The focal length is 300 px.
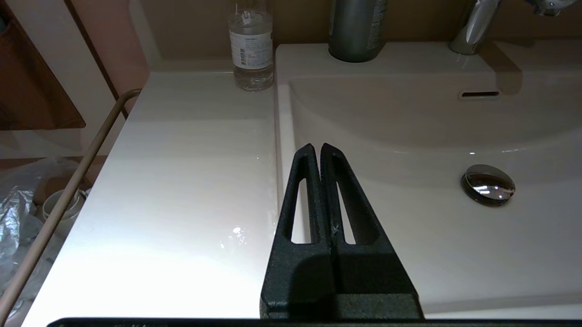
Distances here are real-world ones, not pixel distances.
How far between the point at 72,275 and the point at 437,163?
49.0 cm

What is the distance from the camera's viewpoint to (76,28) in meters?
0.465

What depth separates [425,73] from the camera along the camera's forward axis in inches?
16.84

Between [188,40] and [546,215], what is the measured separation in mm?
592

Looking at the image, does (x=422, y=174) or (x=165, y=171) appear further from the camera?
(x=422, y=174)

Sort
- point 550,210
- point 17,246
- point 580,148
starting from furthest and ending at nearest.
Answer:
point 17,246, point 580,148, point 550,210

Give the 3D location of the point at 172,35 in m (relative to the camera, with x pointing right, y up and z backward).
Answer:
(-0.195, 0.220, -0.481)

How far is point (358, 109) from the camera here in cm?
45.0

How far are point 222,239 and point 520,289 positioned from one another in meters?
0.336

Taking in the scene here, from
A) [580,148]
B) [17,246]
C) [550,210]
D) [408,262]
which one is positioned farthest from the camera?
[17,246]

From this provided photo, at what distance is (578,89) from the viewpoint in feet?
1.440

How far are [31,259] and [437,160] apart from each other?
21.65 inches

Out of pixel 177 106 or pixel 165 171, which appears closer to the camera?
pixel 165 171

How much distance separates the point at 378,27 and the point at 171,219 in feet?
1.234

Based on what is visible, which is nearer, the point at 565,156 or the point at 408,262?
the point at 408,262

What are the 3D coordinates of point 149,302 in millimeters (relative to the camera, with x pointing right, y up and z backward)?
(-127, -119, -261)

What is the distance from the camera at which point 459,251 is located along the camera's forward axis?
14.20 inches

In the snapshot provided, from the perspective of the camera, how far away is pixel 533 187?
419mm

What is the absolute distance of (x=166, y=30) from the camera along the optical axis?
18.70 inches

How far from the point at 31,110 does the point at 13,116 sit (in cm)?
5.6

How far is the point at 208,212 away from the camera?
1.076 feet

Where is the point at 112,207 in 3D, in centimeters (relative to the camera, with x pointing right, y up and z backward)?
(-20.1, -4.4, -33.0)

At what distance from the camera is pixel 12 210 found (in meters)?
0.590
